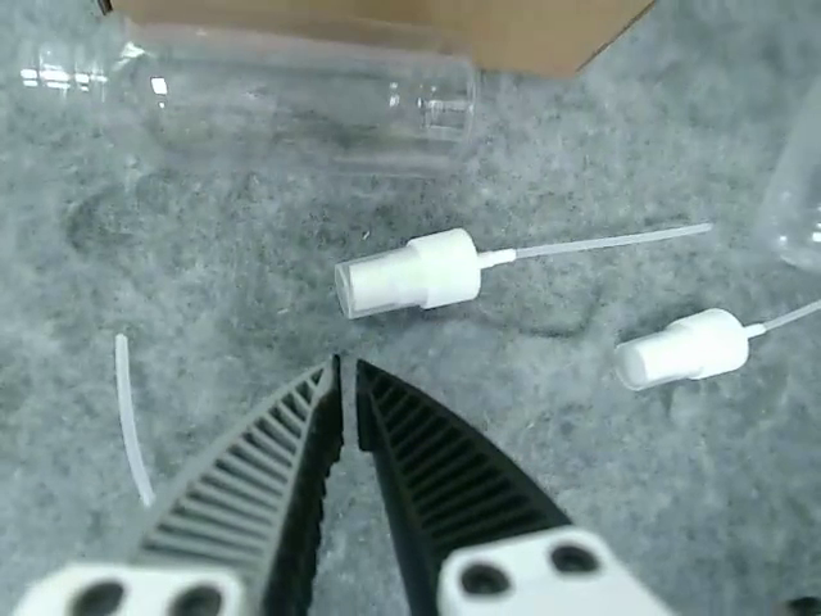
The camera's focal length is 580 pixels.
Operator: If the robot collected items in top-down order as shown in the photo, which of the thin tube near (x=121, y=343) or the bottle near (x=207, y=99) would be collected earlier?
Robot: The bottle
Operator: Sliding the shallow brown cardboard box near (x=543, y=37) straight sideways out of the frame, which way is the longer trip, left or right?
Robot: Left
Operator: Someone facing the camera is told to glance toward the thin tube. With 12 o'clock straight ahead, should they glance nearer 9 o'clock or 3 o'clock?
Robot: 3 o'clock
